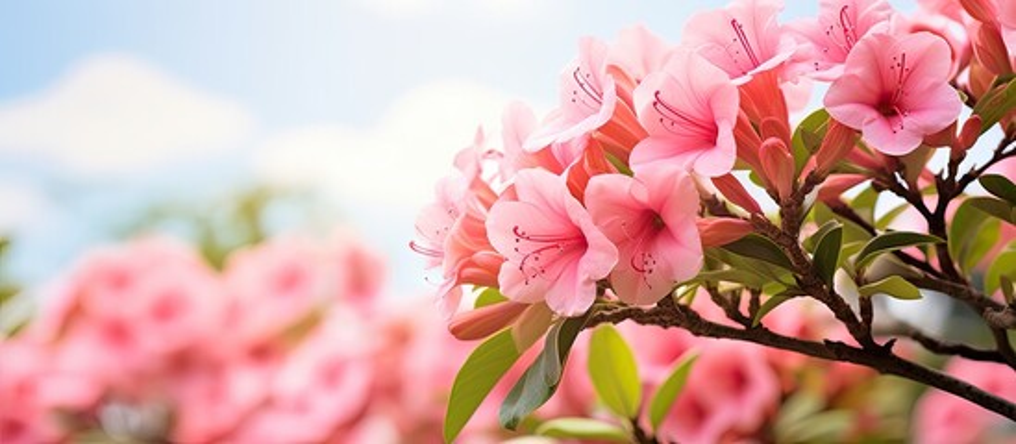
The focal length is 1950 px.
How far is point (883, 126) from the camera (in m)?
0.77
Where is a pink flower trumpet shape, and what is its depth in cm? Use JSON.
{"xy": [548, 245], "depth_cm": 77.3}
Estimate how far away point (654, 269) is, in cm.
75.4
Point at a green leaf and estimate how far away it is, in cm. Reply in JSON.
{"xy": [541, 374], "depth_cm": 81.7}
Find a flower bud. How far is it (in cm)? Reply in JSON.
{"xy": [485, 320], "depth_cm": 82.5}
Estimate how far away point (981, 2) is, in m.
0.84
